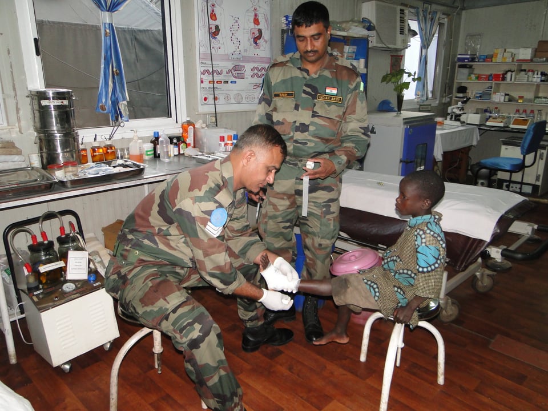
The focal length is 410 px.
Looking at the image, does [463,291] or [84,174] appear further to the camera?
[463,291]

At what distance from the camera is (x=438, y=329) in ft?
7.77

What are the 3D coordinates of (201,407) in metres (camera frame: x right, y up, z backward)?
(-0.31, -0.88, -1.79)

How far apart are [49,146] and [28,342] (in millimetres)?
1113

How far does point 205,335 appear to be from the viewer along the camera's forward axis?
56.6 inches

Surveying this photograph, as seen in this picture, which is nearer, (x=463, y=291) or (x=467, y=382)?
(x=467, y=382)

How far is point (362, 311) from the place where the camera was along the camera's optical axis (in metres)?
2.45

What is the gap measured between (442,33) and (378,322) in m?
5.31

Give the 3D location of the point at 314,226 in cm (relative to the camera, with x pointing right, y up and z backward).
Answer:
(22, -11, -223)

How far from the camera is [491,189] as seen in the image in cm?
272

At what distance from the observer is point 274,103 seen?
2.30 m

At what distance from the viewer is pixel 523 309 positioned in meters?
2.59

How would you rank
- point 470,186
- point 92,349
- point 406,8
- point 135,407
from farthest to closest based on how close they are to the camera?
1. point 406,8
2. point 470,186
3. point 92,349
4. point 135,407

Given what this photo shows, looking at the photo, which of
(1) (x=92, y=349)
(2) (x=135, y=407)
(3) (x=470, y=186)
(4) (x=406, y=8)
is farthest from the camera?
(4) (x=406, y=8)

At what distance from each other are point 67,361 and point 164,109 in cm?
198

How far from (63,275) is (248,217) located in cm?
201

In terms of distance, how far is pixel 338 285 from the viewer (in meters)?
1.90

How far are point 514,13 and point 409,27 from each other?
6.47ft

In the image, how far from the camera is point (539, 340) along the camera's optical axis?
2268mm

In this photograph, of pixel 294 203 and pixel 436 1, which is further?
pixel 436 1

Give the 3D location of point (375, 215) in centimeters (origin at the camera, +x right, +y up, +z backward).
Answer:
(65, -6, -264)

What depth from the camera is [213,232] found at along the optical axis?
4.65 ft

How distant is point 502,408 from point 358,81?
1702 millimetres
